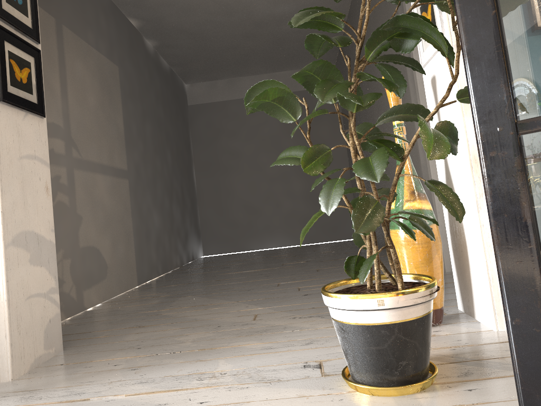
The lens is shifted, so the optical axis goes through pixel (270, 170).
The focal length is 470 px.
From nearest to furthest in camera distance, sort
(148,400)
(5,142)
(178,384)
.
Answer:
(148,400) < (178,384) < (5,142)

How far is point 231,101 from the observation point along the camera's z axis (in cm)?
814

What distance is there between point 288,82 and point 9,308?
21.9 feet

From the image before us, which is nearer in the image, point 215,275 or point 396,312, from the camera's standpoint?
point 396,312

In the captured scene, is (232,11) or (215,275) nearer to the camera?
(215,275)

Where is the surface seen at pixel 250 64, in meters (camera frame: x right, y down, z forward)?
(-0.33, -1.72, 7.53)

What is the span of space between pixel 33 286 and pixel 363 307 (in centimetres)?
158

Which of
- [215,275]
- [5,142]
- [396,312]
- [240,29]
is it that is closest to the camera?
[396,312]

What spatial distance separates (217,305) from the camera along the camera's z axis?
3079mm

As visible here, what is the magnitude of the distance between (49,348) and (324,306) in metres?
1.42

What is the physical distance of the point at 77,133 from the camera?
377cm

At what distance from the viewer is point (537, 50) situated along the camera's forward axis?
0.90 m

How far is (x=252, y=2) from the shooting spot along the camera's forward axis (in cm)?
538

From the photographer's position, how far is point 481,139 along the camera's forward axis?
38.4 inches

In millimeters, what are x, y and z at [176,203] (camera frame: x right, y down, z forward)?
(-1324, 460, 6563)

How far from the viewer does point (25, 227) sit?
2130mm

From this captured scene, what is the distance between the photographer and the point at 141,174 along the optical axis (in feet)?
17.1

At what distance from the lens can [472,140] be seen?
1885mm

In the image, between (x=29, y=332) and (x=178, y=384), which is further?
(x=29, y=332)

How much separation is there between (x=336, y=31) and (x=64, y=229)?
2621 millimetres

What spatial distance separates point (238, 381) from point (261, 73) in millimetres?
6942

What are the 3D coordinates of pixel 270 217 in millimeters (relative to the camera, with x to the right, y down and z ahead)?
(4, 778, 7919)

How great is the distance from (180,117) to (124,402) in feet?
20.5
